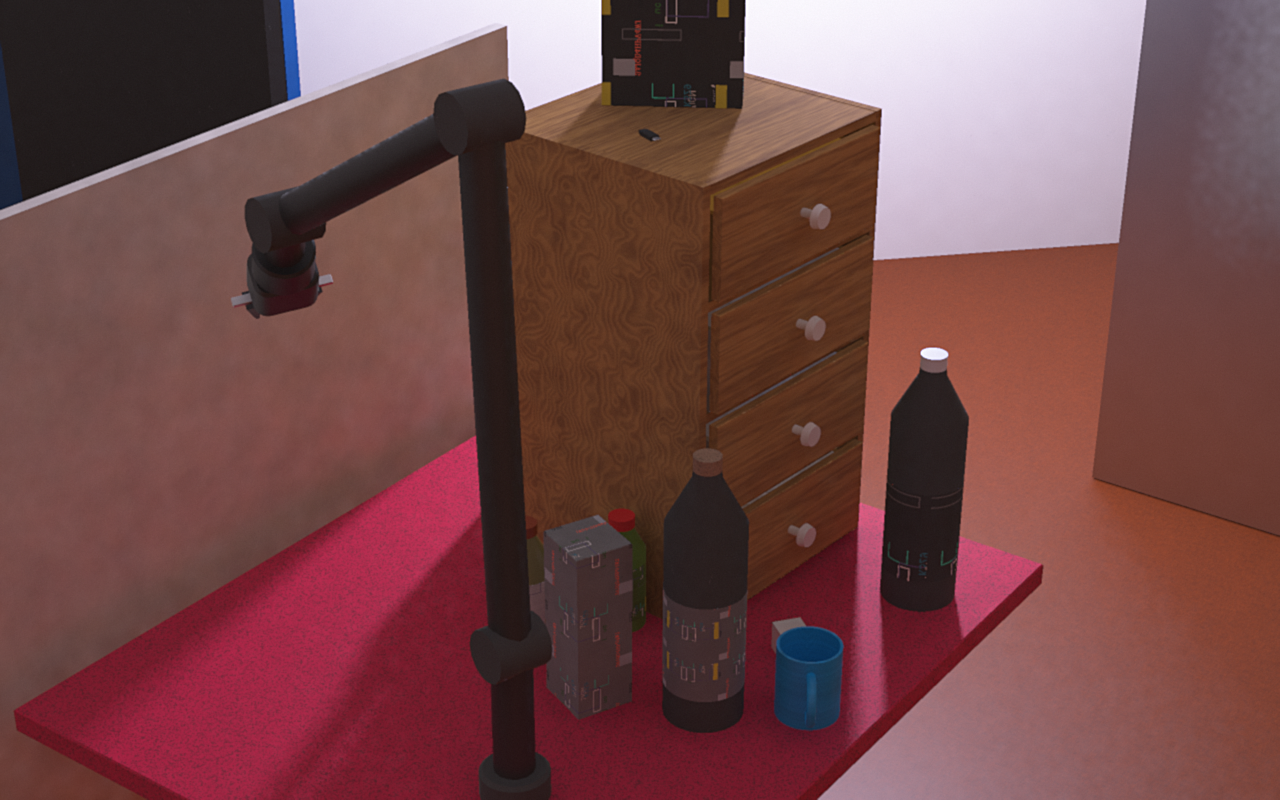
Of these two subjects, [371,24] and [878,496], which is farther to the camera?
[371,24]

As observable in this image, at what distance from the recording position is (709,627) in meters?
2.188

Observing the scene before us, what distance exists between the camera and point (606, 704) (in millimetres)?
2281

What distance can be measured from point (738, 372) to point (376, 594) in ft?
1.724

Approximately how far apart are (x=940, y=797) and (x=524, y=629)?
4.900ft

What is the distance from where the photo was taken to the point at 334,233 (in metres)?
2.586

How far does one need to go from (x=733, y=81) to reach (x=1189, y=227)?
1.823 meters

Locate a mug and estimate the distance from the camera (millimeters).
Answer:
(808, 678), 2210 millimeters

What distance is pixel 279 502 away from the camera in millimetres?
2638

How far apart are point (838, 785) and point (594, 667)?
4.062ft

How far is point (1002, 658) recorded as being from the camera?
370.6 cm

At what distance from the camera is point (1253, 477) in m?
4.060

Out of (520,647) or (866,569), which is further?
(866,569)

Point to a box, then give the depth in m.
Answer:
[589, 615], 2.217 m

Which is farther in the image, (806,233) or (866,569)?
(866,569)

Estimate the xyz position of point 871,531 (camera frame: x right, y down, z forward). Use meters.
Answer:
(0.286, 0.162, 2.622)

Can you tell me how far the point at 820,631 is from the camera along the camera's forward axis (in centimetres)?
227.3

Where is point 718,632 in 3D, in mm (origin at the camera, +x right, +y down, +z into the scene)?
(81, 240, 2193)

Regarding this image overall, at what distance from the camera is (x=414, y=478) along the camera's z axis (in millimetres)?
2738
